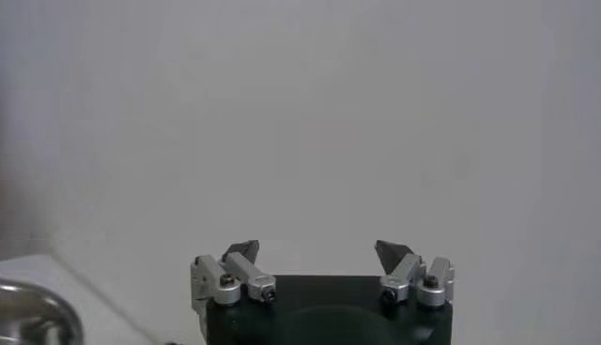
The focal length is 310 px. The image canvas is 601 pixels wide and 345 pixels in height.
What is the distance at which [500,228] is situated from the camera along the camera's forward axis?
31.6 cm

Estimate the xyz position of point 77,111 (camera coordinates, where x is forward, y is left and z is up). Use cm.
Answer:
(70.8, 52.7, 14.6)

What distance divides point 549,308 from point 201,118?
51.5 centimetres

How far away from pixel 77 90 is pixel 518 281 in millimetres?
893

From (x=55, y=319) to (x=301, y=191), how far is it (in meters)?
0.318

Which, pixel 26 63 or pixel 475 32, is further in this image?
pixel 26 63

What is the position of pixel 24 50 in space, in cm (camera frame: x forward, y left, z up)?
(80.5, 73.5, 32.6)

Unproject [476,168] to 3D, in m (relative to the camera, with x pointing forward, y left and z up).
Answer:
(0.327, -0.185, 0.006)

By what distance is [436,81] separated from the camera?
1.117 ft

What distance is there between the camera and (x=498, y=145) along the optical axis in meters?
0.321

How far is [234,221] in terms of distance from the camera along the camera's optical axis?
487 mm

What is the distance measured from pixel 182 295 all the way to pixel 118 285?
20.6 centimetres

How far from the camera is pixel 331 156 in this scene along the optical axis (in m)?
0.401

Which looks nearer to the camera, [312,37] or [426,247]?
[426,247]

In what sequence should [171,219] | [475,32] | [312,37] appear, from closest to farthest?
1. [475,32]
2. [312,37]
3. [171,219]

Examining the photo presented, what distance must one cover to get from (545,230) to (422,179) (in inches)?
4.89

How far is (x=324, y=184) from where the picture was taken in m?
0.408

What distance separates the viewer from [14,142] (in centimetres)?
85.8

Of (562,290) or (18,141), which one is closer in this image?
(562,290)

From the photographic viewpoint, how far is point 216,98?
49.3 cm

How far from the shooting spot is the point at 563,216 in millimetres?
293

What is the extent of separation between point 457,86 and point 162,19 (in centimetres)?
50.5

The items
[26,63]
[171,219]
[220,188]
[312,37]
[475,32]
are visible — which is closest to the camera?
[475,32]
